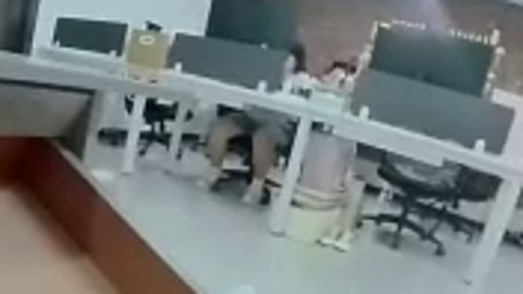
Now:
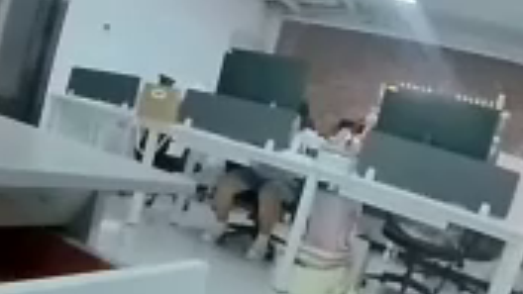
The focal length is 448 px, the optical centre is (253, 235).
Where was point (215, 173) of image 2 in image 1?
[207, 119]
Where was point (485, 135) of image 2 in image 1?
[480, 71]
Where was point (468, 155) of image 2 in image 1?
[462, 92]
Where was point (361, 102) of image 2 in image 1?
[353, 42]
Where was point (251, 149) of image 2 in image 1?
[243, 92]
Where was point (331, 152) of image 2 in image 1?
[324, 92]
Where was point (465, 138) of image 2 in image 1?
[459, 74]
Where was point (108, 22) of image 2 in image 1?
out of view
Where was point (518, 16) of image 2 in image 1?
out of view
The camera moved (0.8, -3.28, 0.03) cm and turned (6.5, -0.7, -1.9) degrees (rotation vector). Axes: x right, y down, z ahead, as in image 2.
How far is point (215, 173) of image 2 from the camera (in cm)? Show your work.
In image 1: (207, 119)
Lens distortion: small
Corrected for the turn = (207, 119) rotated by (-6.5, 0.7, 1.9) degrees = (216, 171)
Shift in y = 171 - 173 = -2 px, too small to triangulate
Depth by eye: about 306.0 cm
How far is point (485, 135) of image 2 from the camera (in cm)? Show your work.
In image 1: (480, 71)
Lens distortion: too large to triangulate
Depth by eye: about 201.8 cm
